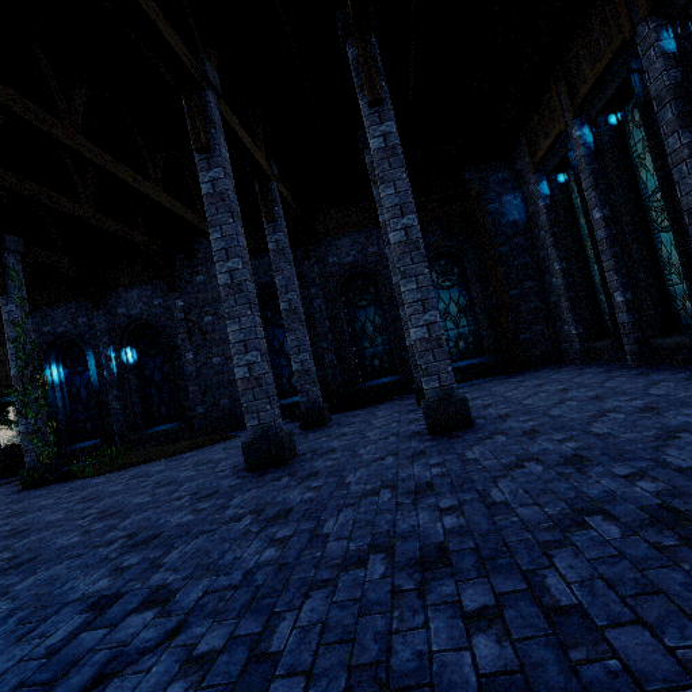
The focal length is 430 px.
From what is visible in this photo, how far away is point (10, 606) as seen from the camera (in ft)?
12.4

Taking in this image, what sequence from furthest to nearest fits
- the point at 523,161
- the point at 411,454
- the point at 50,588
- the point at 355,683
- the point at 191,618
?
the point at 523,161 → the point at 411,454 → the point at 50,588 → the point at 191,618 → the point at 355,683

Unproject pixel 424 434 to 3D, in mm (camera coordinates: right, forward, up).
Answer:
(1312, 7178, -1439)

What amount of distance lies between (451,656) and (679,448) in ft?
10.5

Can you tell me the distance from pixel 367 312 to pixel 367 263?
5.58 ft

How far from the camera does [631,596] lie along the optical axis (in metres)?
2.06

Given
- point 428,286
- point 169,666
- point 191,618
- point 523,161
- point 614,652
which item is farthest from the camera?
point 523,161

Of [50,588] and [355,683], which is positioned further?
[50,588]

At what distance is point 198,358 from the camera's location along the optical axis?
1563 cm

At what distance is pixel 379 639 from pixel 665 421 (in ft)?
14.1

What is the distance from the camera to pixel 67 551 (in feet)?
16.5

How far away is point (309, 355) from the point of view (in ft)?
37.3

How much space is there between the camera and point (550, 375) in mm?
11184

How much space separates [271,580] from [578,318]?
1197cm

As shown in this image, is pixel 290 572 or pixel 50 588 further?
pixel 50 588

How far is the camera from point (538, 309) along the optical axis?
46.3 feet

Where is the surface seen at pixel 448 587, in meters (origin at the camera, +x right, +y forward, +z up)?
(0.59, 2.51, -1.38)

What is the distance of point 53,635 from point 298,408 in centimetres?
1202

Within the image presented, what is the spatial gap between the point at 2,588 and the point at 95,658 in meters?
2.47

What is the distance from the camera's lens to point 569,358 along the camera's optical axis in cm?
1337

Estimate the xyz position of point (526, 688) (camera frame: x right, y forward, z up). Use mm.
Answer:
(696, 1688, -1315)

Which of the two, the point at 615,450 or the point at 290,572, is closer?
the point at 290,572

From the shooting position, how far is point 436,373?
6.94 metres
